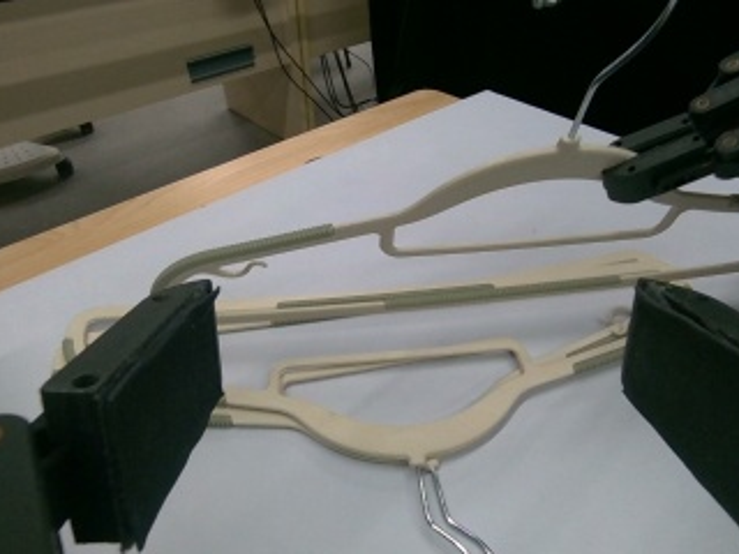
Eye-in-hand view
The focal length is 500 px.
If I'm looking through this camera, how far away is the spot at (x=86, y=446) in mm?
65
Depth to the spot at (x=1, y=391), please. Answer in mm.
299
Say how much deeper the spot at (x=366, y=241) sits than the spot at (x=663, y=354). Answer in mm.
318
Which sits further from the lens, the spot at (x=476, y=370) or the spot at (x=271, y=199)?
spot at (x=271, y=199)
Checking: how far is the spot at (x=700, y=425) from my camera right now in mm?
79
